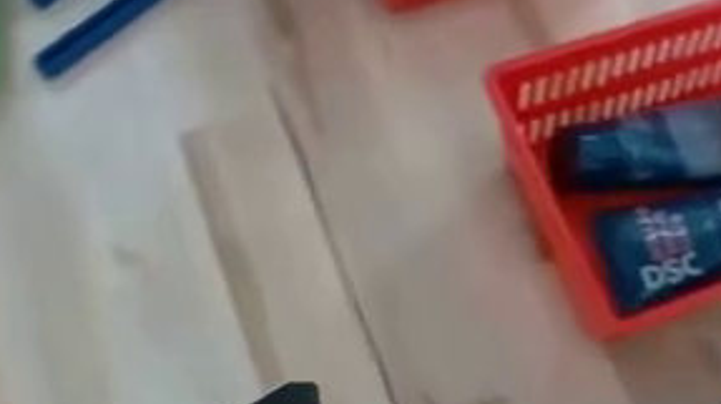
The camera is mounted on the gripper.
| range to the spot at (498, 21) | 0.391 metres |
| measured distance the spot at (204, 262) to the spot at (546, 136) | 0.151 metres |
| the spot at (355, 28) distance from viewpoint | 0.390 metres |
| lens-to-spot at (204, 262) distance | 0.340 metres |
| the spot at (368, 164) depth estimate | 0.358 metres |
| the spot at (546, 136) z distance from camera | 0.349 metres |
